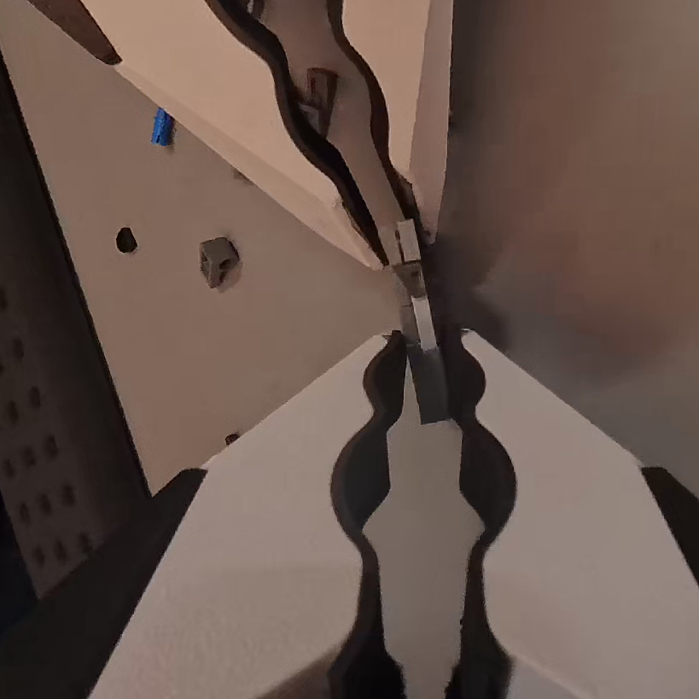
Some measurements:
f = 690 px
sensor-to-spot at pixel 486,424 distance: 4.0 inches
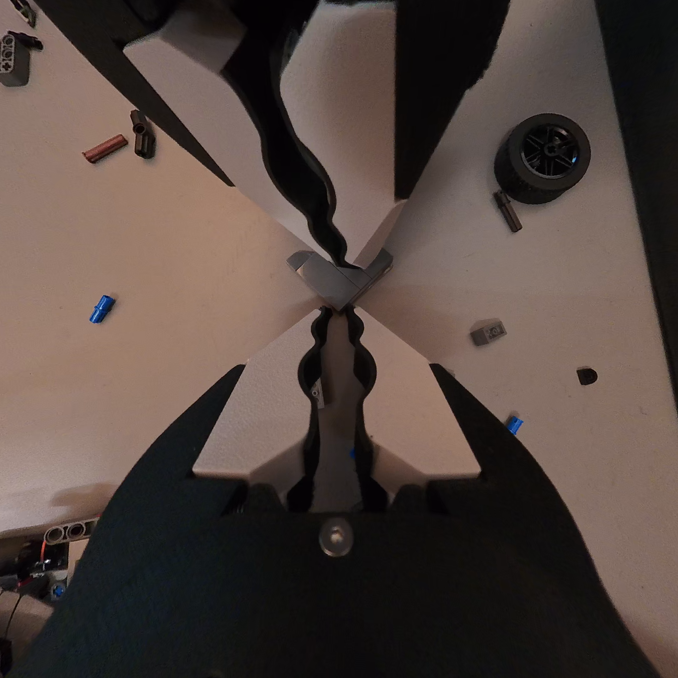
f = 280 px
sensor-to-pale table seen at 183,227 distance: 6.3 inches
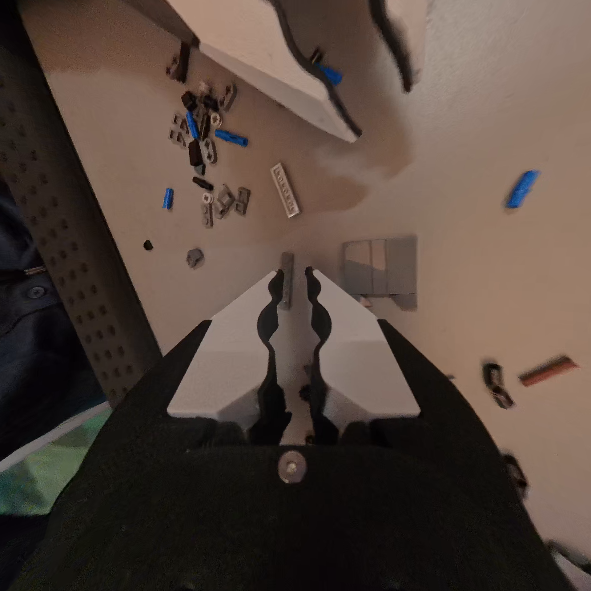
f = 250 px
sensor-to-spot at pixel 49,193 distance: 9.1 inches
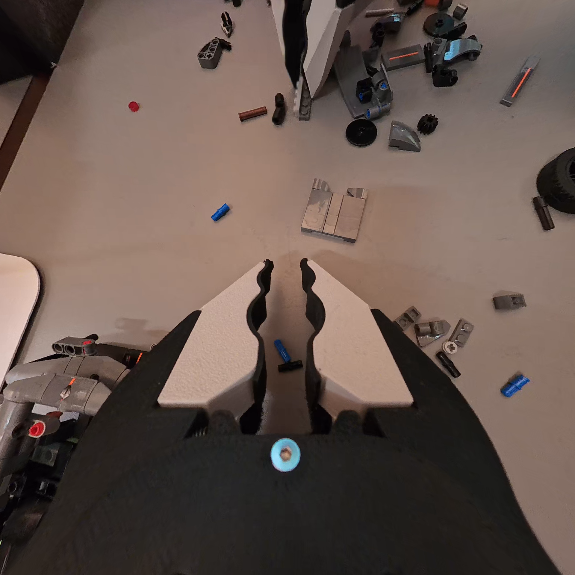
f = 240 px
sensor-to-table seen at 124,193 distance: 7.8 inches
